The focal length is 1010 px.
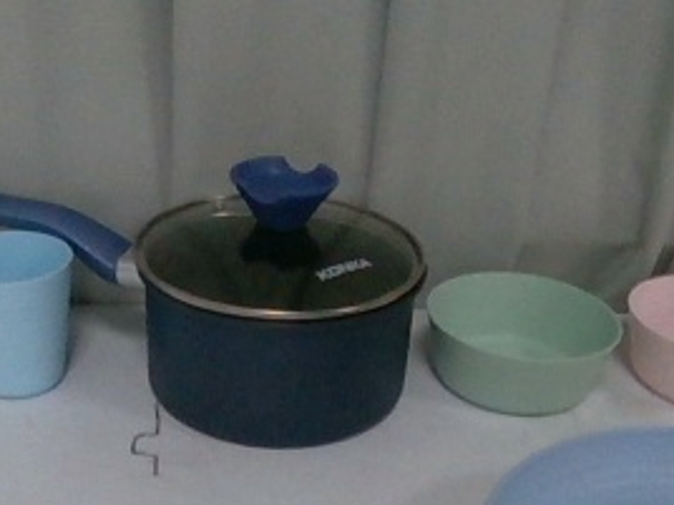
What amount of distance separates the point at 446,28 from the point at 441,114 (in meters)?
0.05

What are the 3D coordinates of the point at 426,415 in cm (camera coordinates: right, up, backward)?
(5.3, -9.9, -61.0)

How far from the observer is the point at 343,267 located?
1.814 feet

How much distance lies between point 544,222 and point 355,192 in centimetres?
13.3

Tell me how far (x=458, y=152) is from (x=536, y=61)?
71mm

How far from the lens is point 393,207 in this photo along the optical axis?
670 mm

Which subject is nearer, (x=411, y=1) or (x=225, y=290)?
(x=225, y=290)

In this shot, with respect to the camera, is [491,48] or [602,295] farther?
[602,295]

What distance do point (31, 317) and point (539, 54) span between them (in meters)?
0.34

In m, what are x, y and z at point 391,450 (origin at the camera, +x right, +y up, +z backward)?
(0.030, -0.114, -0.572)

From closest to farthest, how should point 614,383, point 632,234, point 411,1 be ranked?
point 411,1 → point 614,383 → point 632,234

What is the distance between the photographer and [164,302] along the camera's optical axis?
540 mm

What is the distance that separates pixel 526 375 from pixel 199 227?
21.0 cm

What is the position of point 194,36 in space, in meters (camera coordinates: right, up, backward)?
(-0.083, 0.124, -0.594)

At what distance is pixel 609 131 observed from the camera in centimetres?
67.8

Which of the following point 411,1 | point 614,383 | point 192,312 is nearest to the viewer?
point 192,312

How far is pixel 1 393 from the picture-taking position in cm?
58.6

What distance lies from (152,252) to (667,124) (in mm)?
333

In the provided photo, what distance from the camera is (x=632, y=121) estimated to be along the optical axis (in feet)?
2.21

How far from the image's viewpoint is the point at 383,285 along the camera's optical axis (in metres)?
0.55

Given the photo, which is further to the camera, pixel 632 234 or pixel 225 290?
pixel 632 234

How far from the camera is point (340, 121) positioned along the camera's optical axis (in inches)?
25.07

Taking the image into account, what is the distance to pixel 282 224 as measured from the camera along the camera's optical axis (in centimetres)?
56.7
